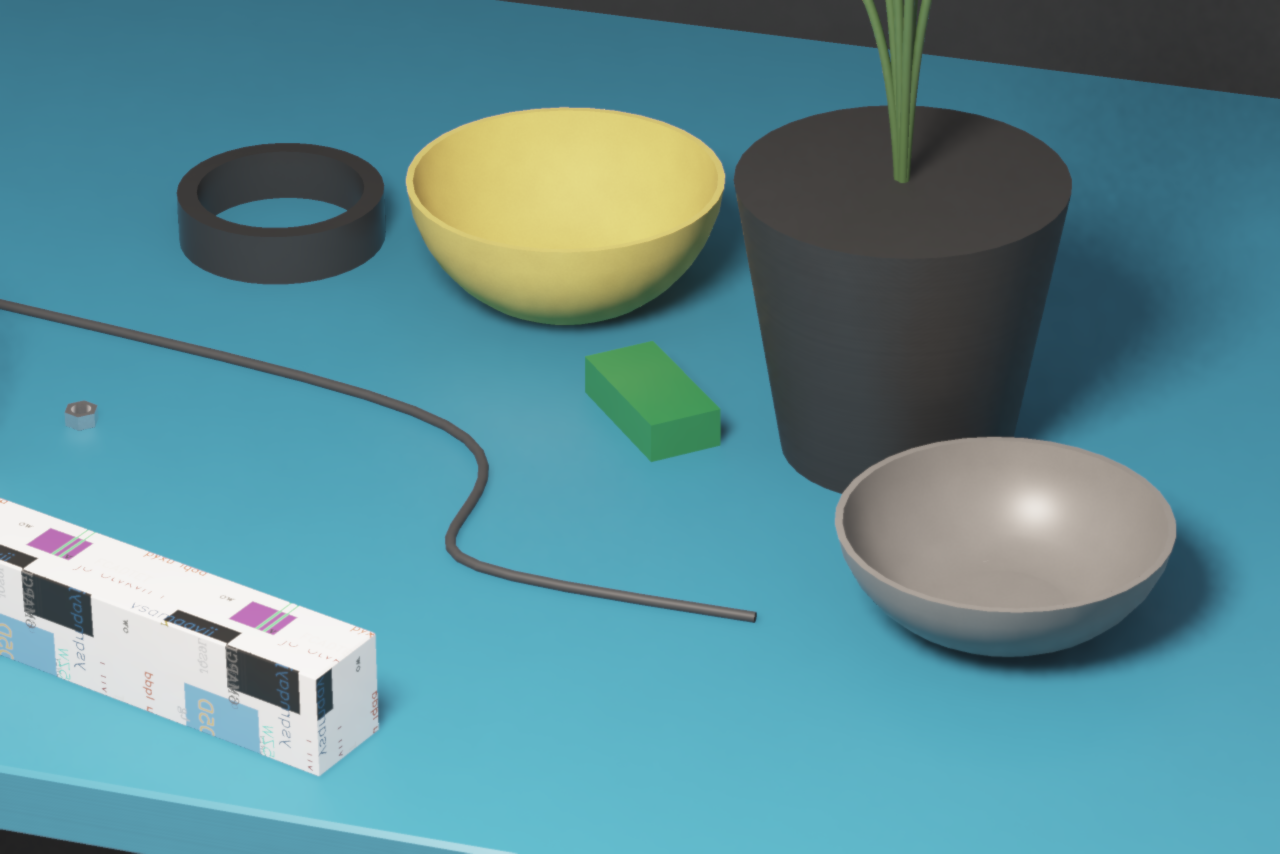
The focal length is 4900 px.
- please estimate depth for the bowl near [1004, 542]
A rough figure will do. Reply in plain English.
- I'd estimate 2.0m.
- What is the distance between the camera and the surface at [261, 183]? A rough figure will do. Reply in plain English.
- 2.3m, roughly.
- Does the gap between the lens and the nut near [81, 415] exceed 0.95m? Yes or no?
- Yes
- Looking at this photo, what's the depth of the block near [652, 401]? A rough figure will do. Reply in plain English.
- The camera is 2.1m from the block near [652, 401].
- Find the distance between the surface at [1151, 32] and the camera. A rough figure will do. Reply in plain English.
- 2.4m.
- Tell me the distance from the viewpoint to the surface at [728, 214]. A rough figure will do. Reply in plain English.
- Approximately 2.3m.
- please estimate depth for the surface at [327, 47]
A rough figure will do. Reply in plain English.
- That's 2.4m.
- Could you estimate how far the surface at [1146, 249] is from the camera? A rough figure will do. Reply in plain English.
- That's 2.2m.
